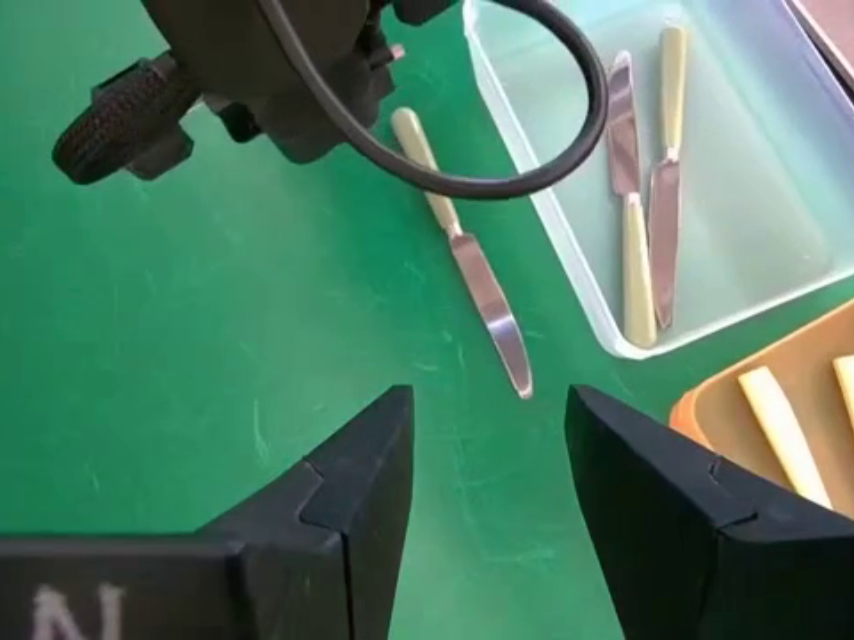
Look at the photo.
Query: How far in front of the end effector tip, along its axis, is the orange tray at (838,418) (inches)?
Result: Projected onto the approach axis, the distance from the fingertips to the orange tray at (838,418) comes to 8.4 in.
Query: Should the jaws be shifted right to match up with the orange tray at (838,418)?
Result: yep
